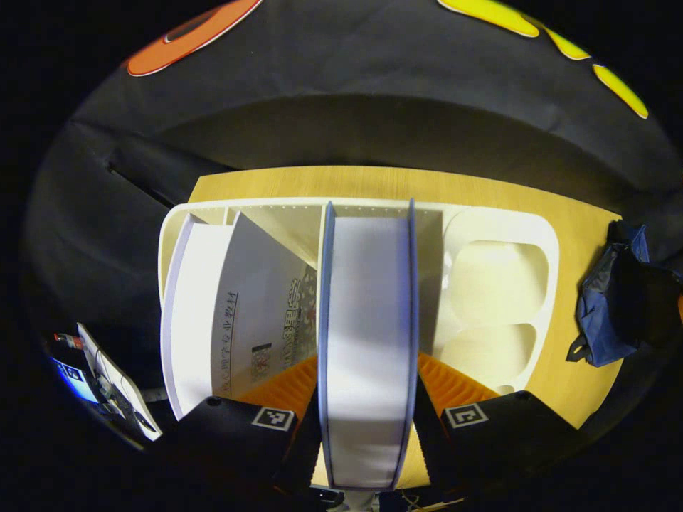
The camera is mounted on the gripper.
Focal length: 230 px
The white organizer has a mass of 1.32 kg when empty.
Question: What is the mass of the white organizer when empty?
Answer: 1.32 kg

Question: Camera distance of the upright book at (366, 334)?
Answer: about 91 millimeters

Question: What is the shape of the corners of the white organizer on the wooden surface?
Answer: The corners of the white organizer are rounded.

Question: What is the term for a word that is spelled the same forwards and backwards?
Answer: A palindrome

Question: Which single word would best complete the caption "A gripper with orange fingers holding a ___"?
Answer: Book

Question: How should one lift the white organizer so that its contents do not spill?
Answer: Keep it level, using both hands.

